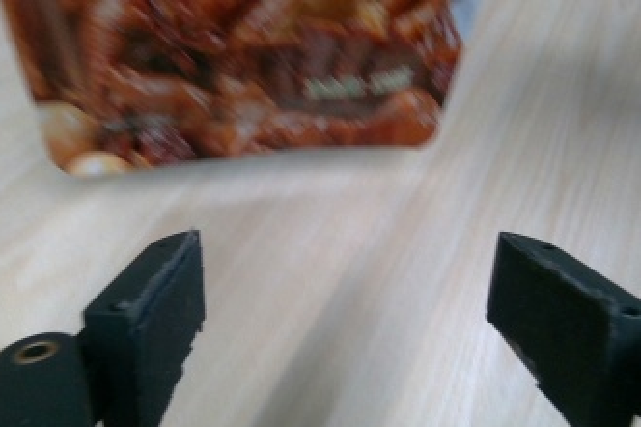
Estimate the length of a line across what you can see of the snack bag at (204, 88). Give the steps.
True size ≈ 16.2 cm
Edge pixels: (27, 88), (446, 88)
Apparent size = 446 − 27 = 419 px
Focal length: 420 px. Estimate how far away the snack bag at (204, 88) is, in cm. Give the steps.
Distance from the camera = focal length × true size / apparent size = 420 × 16.2 / 419 = 16.2 cm
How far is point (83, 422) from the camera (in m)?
0.05
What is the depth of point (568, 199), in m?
0.21
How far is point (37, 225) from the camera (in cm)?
17.5
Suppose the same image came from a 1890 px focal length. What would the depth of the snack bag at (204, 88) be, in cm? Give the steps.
Distance from the camera = focal length × true size / apparent size = 1890 × 16.2 / 419 = 73.1 cm
